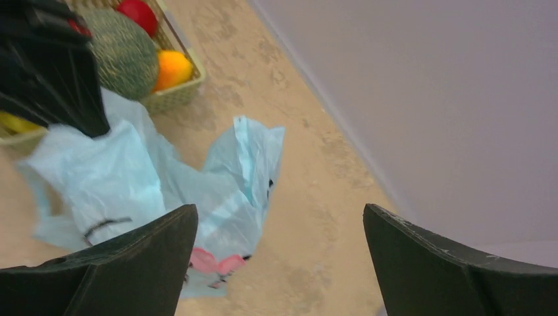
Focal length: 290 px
In the camera image, if the gripper moves a little to the left, is it moving away from or toward the melon?
toward

Which way should the wrist camera pan, right or left, to bring the melon to the middle of the image?
left

